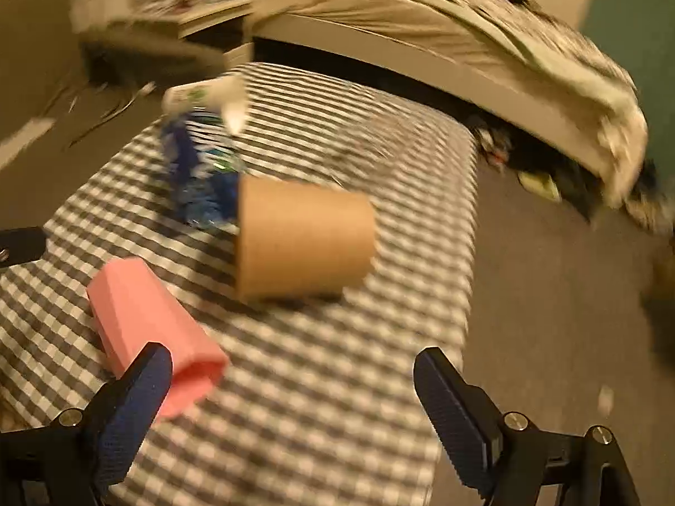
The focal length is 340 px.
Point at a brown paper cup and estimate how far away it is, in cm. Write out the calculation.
Location: (305, 238)
Endpoints: (303, 296), (308, 184)
Size in the image = √((308 - 303)² + (296 - 184)²) = 112 px
True size ≈ 7.7 cm
Distance = focal length · true size / size in the image = 340 · 7.7 / 112 = 23.4 cm
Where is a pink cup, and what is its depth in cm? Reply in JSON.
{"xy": [134, 311], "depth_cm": 19.8}
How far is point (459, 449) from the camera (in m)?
0.073
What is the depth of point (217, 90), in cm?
33.1
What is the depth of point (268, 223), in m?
0.208
